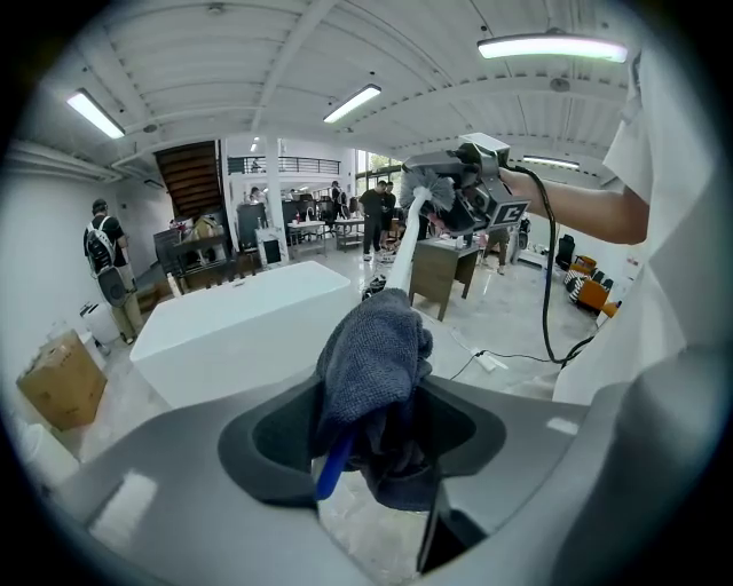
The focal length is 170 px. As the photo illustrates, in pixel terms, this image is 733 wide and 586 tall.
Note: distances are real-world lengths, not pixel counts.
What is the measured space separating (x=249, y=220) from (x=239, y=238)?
1.346ft

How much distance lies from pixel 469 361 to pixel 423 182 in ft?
4.902

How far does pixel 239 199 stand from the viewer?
3227 mm

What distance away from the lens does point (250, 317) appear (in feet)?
2.690

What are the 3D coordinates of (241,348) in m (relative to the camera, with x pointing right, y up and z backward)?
(-0.708, -0.320, -0.823)

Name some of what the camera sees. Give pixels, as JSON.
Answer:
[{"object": "dark blue-grey looped terry cloth", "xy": [373, 355]}]

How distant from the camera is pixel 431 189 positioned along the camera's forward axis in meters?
0.209

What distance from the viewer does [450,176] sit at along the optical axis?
0.683 ft

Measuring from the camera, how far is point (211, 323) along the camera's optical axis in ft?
2.459

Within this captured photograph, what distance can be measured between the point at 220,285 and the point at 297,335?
81.5 centimetres

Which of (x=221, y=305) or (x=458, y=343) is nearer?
(x=221, y=305)

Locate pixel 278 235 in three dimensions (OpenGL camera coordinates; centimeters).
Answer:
(-154.2, 100.2, -276.6)

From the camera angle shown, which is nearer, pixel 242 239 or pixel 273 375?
pixel 273 375

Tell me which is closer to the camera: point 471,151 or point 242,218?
point 471,151

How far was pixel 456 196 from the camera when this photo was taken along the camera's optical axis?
0.771ft

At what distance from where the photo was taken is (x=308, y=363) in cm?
119.4

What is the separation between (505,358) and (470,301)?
96.7 centimetres

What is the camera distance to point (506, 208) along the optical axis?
18.3 centimetres
